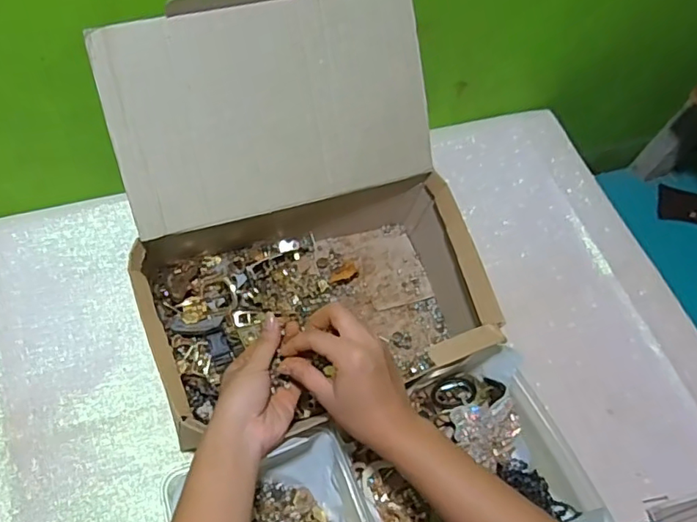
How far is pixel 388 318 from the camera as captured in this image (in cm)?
64.2

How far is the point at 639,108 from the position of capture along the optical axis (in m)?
0.957

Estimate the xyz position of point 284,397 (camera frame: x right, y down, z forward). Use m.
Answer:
(-0.056, 0.117, 0.467)

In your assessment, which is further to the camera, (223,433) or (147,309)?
(147,309)

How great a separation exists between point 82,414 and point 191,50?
0.376 meters

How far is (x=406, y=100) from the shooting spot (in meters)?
0.597

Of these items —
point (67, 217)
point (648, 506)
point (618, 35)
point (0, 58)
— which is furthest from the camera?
point (618, 35)

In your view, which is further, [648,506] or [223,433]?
[648,506]

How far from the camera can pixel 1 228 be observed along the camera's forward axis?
0.632 m

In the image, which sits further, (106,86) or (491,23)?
(491,23)

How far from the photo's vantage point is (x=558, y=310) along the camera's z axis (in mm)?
689

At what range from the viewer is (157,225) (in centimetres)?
52.0

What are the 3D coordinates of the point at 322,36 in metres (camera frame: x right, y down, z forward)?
(-0.029, -0.216, 0.562)

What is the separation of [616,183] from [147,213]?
2.737ft

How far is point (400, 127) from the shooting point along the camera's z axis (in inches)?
23.61

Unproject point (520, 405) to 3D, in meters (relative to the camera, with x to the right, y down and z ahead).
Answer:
(0.176, 0.153, 0.602)

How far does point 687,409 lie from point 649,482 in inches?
3.73

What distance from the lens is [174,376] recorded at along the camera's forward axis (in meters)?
0.466

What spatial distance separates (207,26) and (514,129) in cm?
48.1

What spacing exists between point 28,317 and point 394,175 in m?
0.426

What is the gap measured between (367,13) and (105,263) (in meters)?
0.384

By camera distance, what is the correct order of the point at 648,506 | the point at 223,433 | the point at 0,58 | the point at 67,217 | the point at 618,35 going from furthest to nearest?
the point at 618,35 > the point at 67,217 > the point at 648,506 > the point at 0,58 > the point at 223,433

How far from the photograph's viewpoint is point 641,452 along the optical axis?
2.023ft
